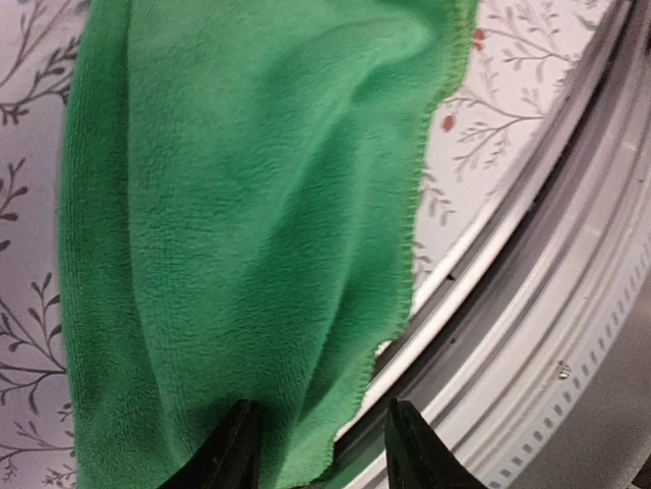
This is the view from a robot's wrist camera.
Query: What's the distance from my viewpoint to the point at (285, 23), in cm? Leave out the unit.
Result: 9.6
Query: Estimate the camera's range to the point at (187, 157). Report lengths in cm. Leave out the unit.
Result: 8.4
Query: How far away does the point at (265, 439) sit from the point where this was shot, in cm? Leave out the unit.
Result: 9.3
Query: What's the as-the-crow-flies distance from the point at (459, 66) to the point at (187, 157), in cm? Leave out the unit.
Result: 9.7
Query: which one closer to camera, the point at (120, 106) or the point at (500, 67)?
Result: point at (120, 106)
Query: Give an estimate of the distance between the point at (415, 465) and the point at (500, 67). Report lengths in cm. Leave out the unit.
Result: 16.2
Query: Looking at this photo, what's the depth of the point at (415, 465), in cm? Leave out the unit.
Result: 6.8
